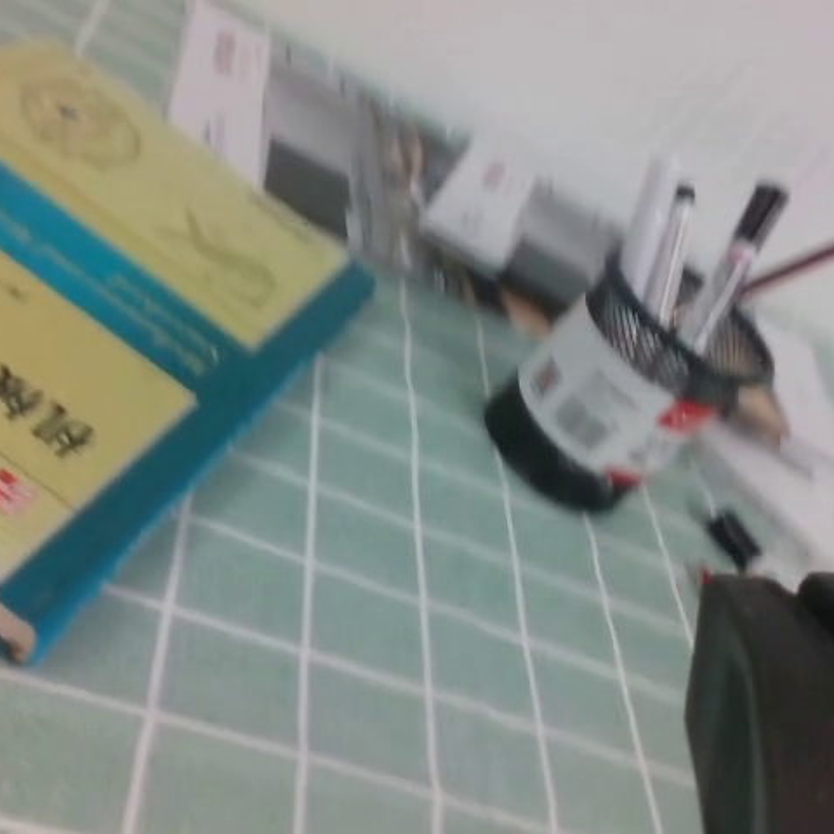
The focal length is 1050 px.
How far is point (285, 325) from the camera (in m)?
0.456
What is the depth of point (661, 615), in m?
0.496
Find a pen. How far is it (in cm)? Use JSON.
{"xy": [709, 308], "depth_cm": 45.6}
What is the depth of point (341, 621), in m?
0.382
